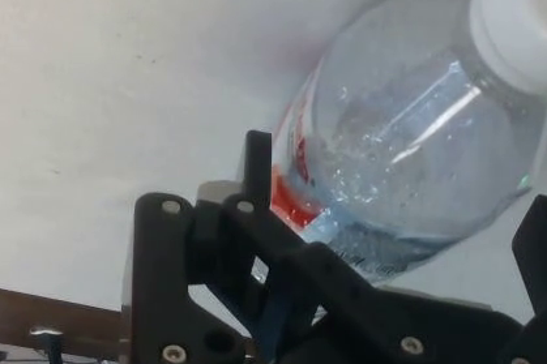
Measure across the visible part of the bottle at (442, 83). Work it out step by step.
Actual size ≈ 6.0 cm
Edges: (352, 21), (543, 153)
Size in pixels = √((543 - 352)² + (153 - 21)²) = 232 px
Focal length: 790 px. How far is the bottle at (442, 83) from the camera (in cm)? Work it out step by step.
Depth = focal length · actual size / size in pixels = 790 · 6.0 / 232 = 20.4 cm
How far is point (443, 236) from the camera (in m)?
0.220
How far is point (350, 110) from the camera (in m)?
0.202
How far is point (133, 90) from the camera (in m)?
0.285
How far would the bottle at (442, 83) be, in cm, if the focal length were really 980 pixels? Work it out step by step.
Depth = focal length · actual size / size in pixels = 980 · 6.0 / 232 = 25.3 cm
